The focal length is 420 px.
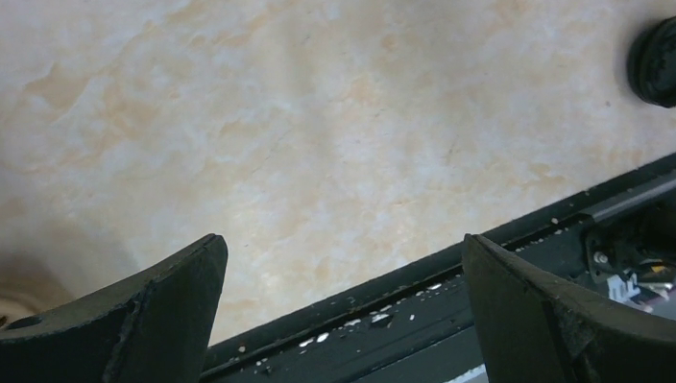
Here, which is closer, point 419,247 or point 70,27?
point 70,27

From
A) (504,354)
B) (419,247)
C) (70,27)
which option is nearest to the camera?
(504,354)

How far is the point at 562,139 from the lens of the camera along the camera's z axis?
438mm

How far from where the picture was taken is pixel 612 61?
17.14 inches

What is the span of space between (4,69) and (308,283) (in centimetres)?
28.8

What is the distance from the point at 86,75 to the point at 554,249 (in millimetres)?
481

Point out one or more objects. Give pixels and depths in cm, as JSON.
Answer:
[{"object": "loose black lid", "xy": [671, 46], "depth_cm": 42.5}]

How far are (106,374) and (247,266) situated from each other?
0.30 meters

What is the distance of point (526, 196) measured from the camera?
1.442ft

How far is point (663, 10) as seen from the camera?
441 mm

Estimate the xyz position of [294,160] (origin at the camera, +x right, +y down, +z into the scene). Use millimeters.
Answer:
(-38, -27, 363)

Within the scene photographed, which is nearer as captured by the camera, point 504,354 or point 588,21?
point 504,354

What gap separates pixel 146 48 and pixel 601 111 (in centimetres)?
45.2

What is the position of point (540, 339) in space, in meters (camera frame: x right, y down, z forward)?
(0.045, 0.033, 0.091)

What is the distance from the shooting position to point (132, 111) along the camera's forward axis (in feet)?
1.05

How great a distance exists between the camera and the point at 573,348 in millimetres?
78

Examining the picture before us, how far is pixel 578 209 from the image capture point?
0.47 m

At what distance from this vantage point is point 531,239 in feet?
1.50
